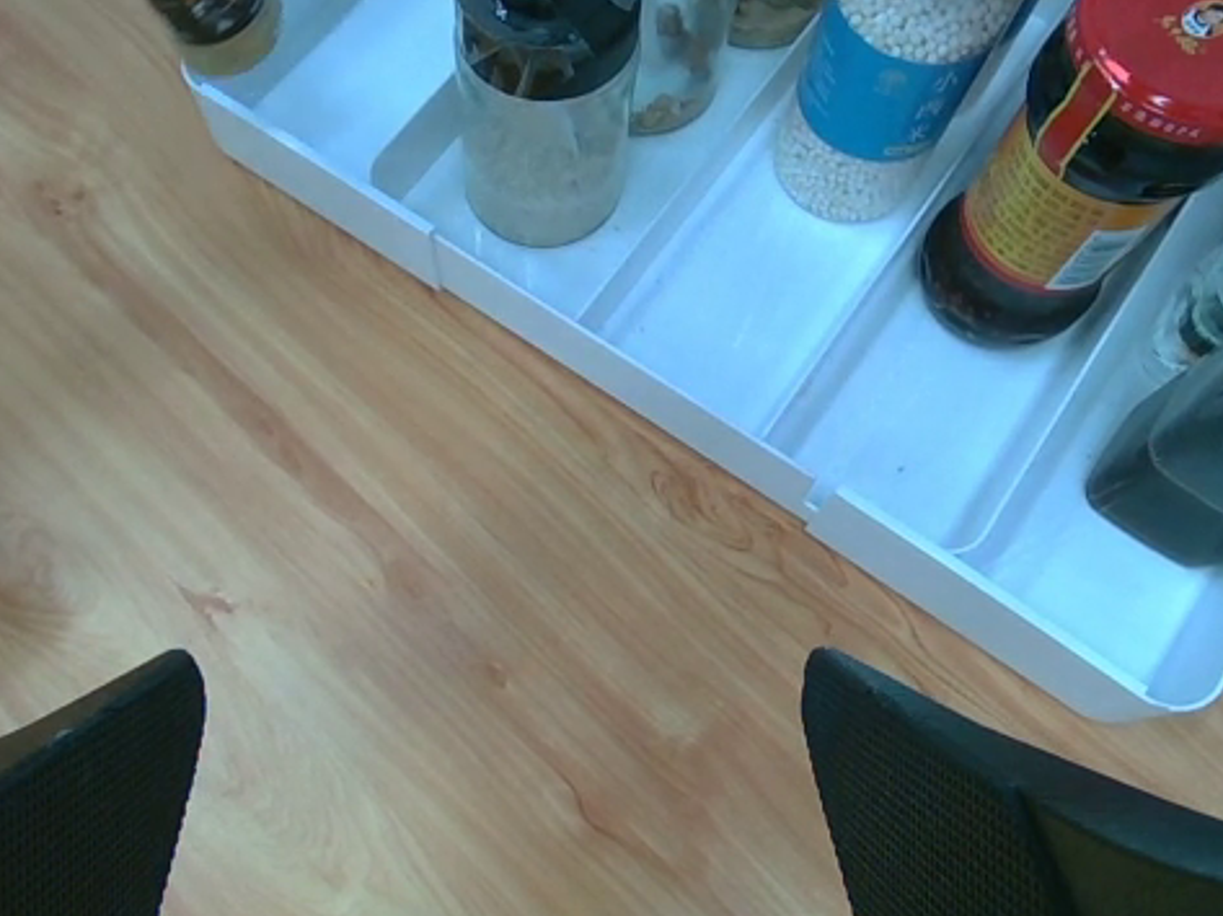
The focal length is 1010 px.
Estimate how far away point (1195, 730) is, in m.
0.35
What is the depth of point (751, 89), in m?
0.43
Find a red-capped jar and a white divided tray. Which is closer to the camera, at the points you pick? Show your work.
Red-capped jar: pixel (1190, 45), depth: about 27.1 cm
White divided tray: pixel (761, 329), depth: about 39.8 cm
Comparison: 27.1 < 39.8
Answer: red-capped jar
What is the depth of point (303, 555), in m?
0.38
